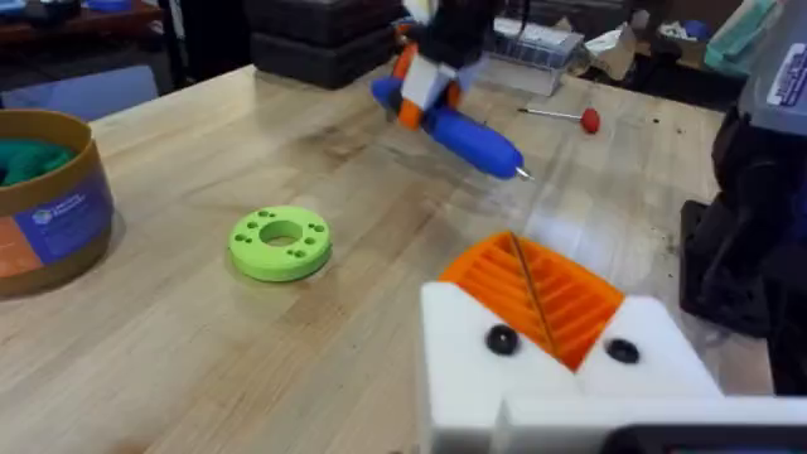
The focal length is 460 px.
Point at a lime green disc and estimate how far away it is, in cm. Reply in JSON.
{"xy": [281, 235], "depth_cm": 43.4}
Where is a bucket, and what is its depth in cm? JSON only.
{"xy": [57, 208], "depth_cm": 33.1}
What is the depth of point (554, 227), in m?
0.494
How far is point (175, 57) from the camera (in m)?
2.358
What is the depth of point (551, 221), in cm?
50.4
